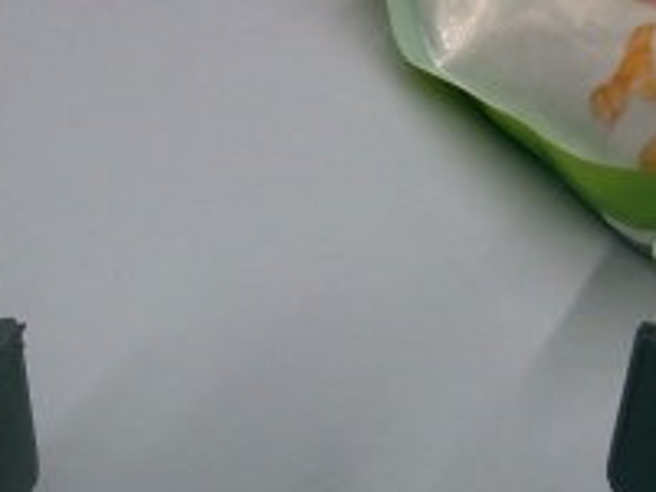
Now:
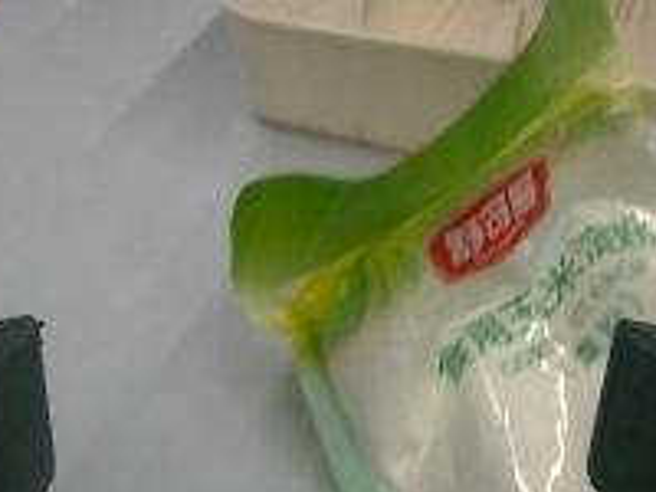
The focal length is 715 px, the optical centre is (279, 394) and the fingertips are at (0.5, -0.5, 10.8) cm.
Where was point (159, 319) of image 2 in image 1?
out of view
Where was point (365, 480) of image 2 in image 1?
[415, 31]
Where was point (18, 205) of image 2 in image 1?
out of view
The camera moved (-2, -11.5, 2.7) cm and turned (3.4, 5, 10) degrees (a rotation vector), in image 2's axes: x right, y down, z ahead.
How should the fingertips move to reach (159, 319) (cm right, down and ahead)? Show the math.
Same point in image 1: out of view, so can't triangulate
Depth by eye ~ 23.8 cm
Right of the camera = (x - centre x) * depth / focal length = (159 - 279) * 23.8 / 715 = -4.0 cm
Down from the camera = (y - centre y) * depth / focal length = (319 - 394) * 23.8 / 715 = -2.5 cm
Offset = (right, down, depth) - fingertips = (-4.0, -2.5, 23.8) - (0.5, -0.5, 10.8) = (-4.5, -2.0, 13.0) cm
If I closed now, would that point be between the fingertips? no
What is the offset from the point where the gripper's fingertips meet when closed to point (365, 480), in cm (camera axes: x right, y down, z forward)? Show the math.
Same point in image 1: (415, 31)
Lens distortion: small
Corrected for the turn = (415, 31) rotated by (-3.4, -5, -10) degrees = (290, 74)
Shift in y = 74 - 480 = -406 px
Pixels from centre = 74 - 394 = -320 px
Depth = (focal length * move down - pixels from centre * move ahead) / shift = (715 * (-11.5) - (-320) * 2.7) / (-406) = (-8222.5 - (-864)) / (-406) = -7358.5 / (-406) = 18.1 cm
Right of the camera = (x - centre x) * depth / focal length = (365 - 279) * 18.1 / 715 = 2.2 cm
Down from the camera = (y - centre y) * depth / focal length = (480 - 394) * 18.1 / 715 = 2.2 cm
Offset = (right, down, depth) - fingertips = (2.2, 2.2, 18.1) - (0.5, -0.5, 10.8) = (1.7, 2.7, 7.3) cm
If I closed now, would that point be between the fingertips? no
